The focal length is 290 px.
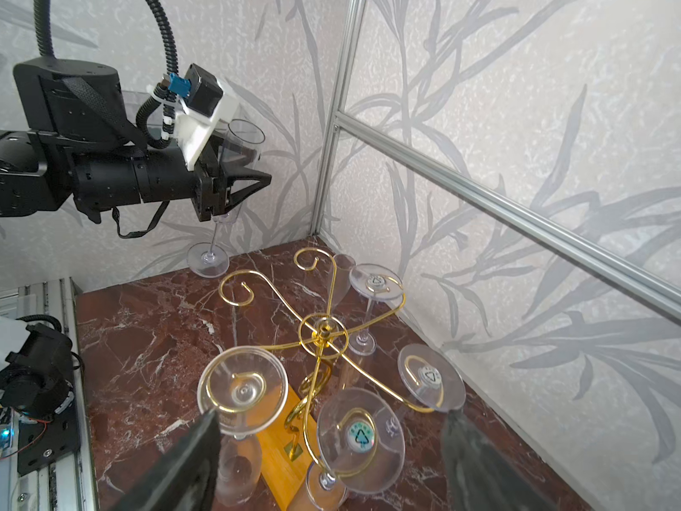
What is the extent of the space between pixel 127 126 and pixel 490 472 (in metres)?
0.354

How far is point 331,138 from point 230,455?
842mm

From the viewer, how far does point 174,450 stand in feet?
0.237

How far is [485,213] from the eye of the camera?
64.5cm

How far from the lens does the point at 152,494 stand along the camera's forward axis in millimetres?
59

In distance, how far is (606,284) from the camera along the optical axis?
520 millimetres

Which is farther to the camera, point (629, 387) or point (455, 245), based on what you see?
point (455, 245)

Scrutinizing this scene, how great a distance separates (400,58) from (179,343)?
2.664 feet

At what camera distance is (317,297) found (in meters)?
0.824

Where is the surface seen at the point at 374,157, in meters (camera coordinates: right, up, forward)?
(0.095, 0.267, 0.843)

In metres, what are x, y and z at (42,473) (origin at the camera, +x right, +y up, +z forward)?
(-0.446, -0.305, 0.405)

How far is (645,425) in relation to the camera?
1.704ft

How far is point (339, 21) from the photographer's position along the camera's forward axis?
0.766 meters

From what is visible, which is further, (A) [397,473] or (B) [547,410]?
(B) [547,410]

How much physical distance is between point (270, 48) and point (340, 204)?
46.3 centimetres

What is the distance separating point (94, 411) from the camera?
1.582 ft

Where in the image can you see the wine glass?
(244,137)
